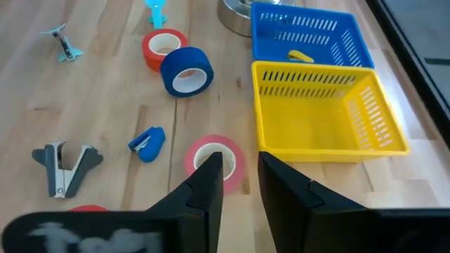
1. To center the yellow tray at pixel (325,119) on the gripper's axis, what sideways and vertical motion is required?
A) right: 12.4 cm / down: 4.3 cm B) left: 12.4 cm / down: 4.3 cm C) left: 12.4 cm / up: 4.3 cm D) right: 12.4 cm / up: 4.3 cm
A)
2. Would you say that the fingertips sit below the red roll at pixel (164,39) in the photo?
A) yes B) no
A)
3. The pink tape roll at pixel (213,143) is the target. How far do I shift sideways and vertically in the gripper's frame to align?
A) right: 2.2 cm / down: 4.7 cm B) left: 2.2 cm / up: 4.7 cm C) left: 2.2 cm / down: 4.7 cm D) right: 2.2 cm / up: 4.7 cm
C)
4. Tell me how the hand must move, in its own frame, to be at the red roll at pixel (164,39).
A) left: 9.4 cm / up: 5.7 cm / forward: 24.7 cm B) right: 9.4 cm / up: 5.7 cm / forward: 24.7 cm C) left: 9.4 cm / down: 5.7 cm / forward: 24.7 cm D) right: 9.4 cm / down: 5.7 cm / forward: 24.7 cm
A)
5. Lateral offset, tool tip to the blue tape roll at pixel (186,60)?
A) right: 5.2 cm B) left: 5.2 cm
B)
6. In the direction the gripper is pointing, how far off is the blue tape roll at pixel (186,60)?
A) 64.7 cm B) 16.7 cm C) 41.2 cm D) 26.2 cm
B)
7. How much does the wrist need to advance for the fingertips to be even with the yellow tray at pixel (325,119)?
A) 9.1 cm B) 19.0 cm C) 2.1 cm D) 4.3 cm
B)
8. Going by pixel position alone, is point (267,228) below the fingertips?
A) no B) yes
B)
